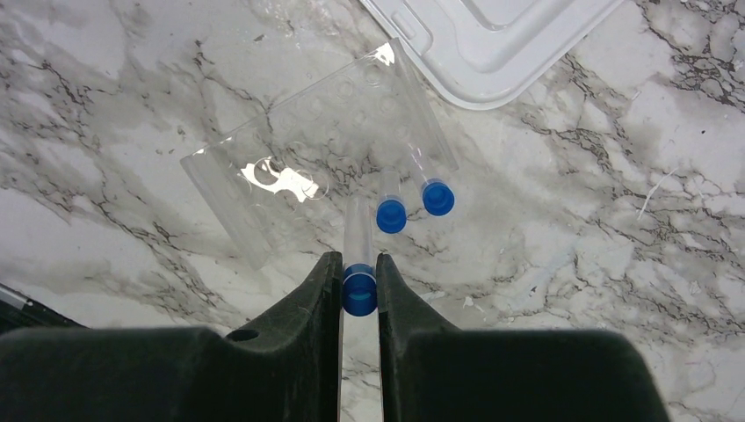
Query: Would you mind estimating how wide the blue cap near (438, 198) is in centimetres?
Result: 1.4 cm
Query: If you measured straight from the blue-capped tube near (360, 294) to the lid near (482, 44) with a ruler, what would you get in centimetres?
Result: 15.9 cm
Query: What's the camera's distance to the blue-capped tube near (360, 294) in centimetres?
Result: 12.3 cm
